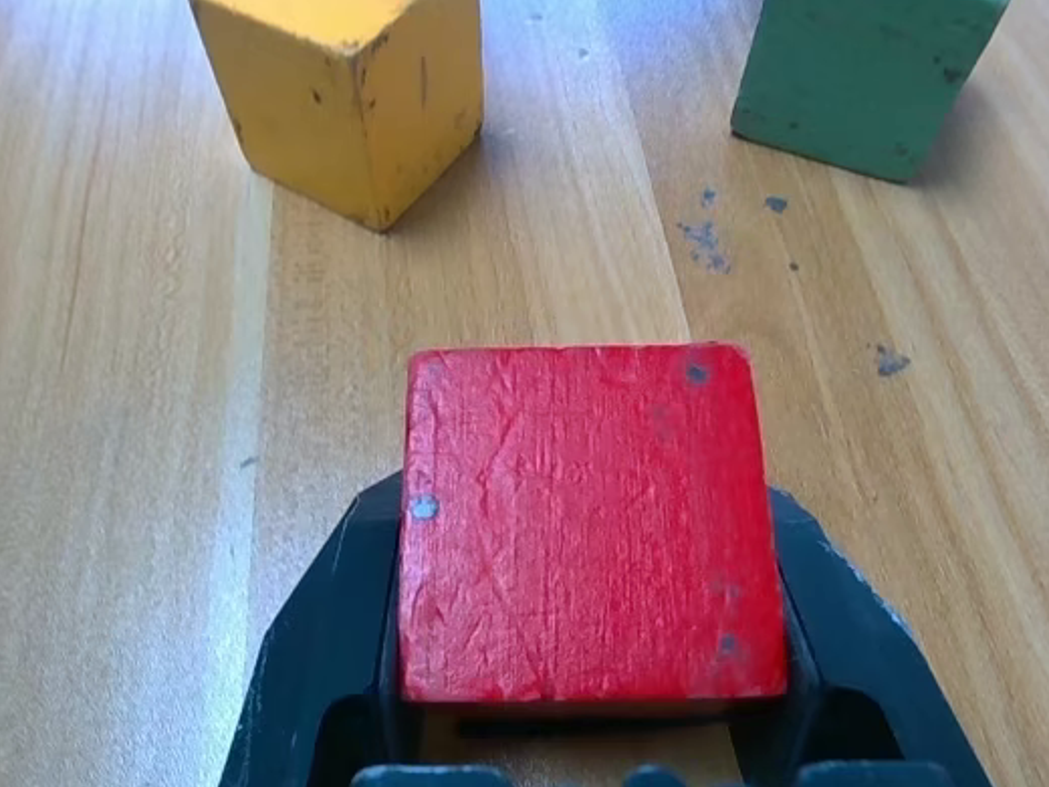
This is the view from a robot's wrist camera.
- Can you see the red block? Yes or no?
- Yes.
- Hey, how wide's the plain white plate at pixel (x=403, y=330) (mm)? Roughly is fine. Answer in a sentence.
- This photo doesn't show any plain white plate.
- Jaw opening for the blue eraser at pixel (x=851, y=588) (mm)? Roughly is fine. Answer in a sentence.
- I can't tell, because I don't see any blue eraser.
